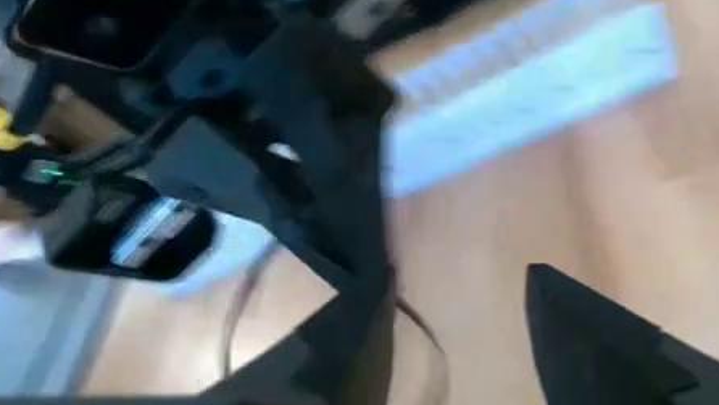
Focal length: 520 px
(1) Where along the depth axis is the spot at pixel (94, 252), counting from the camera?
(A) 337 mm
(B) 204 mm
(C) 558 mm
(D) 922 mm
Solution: (B)
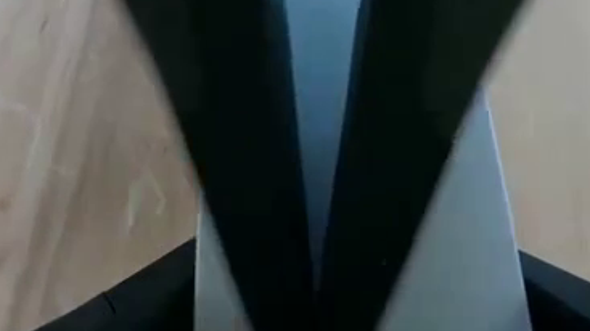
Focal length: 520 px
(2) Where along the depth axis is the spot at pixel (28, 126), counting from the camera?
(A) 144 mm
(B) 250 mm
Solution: (A)
